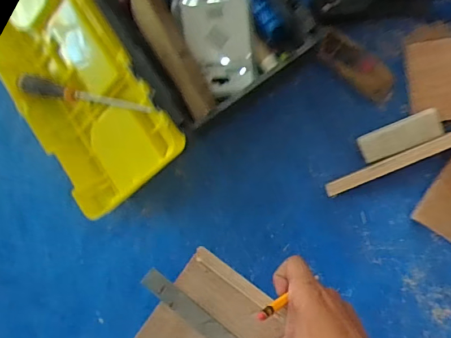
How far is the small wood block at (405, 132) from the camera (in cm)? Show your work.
Edge pixels: (360, 151), (440, 119)
Physical size across the view ≈ 11.8 cm
Size in pixels = sqrt((440 - 360)^2 + (151 - 119)^2) = 86 px
Focal length ≈ 420 px
Depth = focal length * physical size / size in pixels = 420 * 11.8 / 86 = 57.6 cm
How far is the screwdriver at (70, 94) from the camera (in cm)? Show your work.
Edge pixels: (19, 79), (152, 112)
Physical size across the view ≈ 20.3 cm
Size in pixels = sqrt((152 - 19)^2 + (112 - 79)^2) = 137 px
Depth = focal length * physical size / size in pixels = 420 * 20.3 / 137 = 62.2 cm
